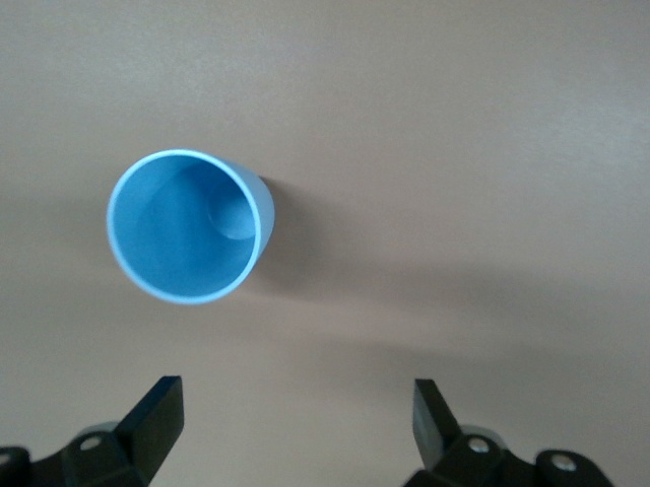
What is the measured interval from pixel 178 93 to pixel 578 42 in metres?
0.286

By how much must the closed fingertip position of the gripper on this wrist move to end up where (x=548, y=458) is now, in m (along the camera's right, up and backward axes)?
(0.066, 0.006, 0.066)

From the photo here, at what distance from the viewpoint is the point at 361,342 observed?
31.8 centimetres

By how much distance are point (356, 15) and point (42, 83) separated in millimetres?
236

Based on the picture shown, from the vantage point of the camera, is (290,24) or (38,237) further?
(38,237)

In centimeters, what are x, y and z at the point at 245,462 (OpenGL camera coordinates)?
(-7.3, -19.2, -34.4)

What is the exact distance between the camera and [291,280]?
31.1 cm

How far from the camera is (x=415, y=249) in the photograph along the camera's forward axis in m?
0.302

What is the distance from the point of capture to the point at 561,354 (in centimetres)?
31.4

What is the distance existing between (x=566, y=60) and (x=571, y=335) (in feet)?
0.679

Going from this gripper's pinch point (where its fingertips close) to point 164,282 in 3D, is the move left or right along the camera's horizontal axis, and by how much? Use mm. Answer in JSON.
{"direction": "left", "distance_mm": 79}

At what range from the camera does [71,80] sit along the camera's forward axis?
0.943 ft

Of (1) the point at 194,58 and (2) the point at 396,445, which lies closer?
(1) the point at 194,58

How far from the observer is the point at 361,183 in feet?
0.964

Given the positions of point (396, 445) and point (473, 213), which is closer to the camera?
point (473, 213)

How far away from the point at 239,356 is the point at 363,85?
0.765 ft

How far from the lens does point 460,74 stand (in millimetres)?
277

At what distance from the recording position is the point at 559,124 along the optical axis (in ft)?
0.921

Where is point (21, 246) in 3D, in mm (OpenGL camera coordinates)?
(-246, -1, -314)

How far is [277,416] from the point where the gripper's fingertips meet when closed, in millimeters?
194

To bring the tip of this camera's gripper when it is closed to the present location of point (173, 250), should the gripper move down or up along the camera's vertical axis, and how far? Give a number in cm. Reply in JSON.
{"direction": "up", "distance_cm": 5.7}

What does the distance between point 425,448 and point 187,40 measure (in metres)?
0.293

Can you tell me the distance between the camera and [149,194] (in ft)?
0.743

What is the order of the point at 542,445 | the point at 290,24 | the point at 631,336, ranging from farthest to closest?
the point at 542,445
the point at 631,336
the point at 290,24

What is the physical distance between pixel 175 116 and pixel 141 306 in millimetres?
154

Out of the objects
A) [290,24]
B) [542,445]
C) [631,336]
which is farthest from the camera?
[542,445]

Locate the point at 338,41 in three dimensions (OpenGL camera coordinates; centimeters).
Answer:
(0.8, 14.4, -27.5)
